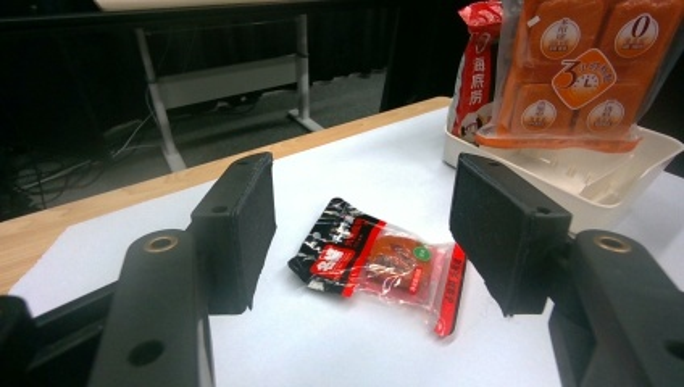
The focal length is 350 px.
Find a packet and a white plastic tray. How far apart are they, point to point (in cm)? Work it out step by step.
Packet: pixel (360, 255), depth: about 33.8 cm
White plastic tray: pixel (602, 192), depth: about 38.5 cm
Difference in the image plane: about 27.8 cm
Depth difference = 38.5 - 33.8 = 4.7 cm
Total distance = sqrt(difference in the image plane^2 + depth difference^2) = sqrt(27.8^2 + 4.7^2) = 28.2 cm
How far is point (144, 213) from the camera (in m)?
0.398
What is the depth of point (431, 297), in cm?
30.8
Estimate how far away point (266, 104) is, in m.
2.310
